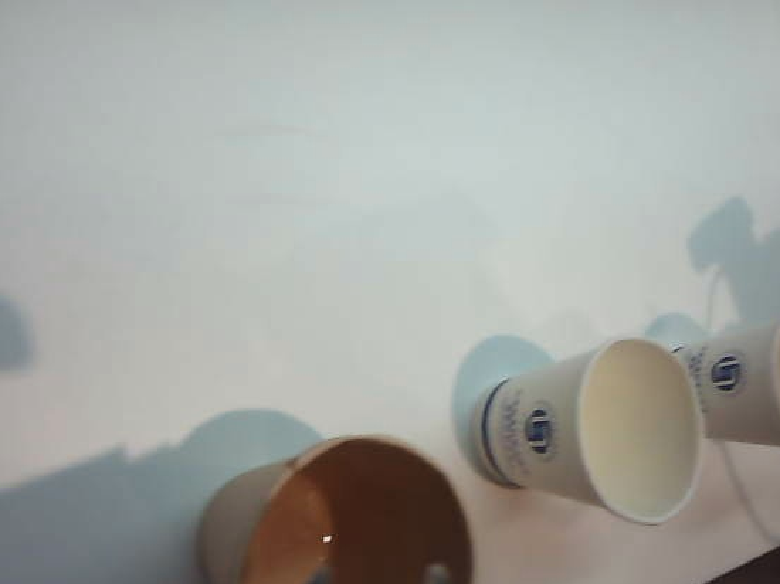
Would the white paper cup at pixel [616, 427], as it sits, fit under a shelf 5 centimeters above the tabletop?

No.

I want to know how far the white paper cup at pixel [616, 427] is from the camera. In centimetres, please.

27.9

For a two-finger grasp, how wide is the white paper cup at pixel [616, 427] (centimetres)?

6.6

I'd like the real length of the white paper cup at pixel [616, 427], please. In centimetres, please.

9.4

